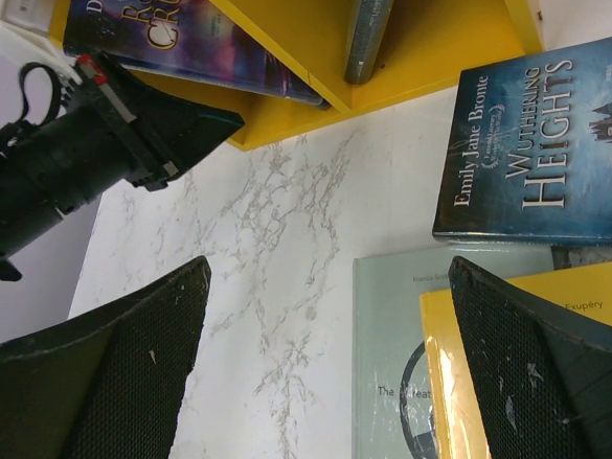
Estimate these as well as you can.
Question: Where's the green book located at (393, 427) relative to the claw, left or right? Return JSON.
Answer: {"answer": "right"}

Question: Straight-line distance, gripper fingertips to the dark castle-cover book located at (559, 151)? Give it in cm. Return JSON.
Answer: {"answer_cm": 19.1}

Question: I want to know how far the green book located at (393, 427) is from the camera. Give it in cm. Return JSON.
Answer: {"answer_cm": 27.9}

